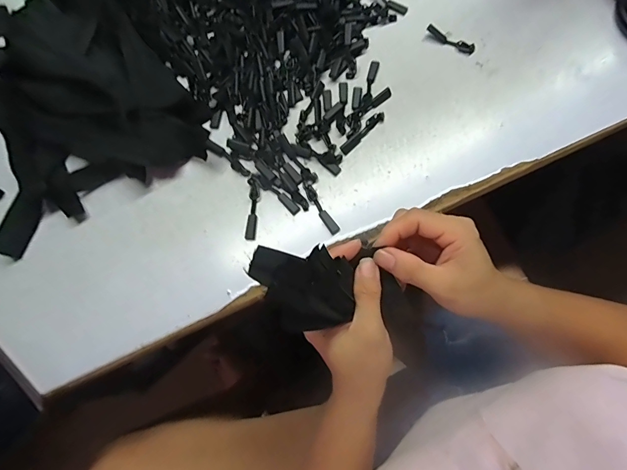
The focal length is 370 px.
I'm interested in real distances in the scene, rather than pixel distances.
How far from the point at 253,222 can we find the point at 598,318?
31.0cm

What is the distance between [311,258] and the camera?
0.777 ft

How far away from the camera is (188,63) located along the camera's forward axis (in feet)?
1.309

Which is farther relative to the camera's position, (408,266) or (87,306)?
(87,306)

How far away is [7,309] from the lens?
36.7 cm

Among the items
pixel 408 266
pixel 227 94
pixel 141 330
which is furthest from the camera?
pixel 227 94

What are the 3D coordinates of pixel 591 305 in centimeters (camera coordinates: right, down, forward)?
(23.5, 5.9, 28.8)

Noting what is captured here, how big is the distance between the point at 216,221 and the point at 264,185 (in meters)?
0.058

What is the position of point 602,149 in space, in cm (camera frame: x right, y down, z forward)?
(47.5, -14.0, 56.2)

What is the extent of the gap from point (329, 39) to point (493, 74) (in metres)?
0.175

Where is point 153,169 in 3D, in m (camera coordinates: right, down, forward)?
(-0.155, -0.065, 0.374)

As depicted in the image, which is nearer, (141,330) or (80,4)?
(141,330)

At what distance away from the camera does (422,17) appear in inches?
15.46

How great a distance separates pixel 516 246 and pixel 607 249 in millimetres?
150

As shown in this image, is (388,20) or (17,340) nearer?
(17,340)

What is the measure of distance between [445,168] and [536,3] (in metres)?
0.222

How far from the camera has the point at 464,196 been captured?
34.0 cm

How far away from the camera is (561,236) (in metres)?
0.657

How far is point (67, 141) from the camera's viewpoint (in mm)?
382

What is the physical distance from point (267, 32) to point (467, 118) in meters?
0.229

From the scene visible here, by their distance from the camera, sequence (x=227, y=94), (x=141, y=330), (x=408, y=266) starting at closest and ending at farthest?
(x=408, y=266) < (x=141, y=330) < (x=227, y=94)

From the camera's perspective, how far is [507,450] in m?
0.211

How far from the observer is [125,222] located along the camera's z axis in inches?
14.89
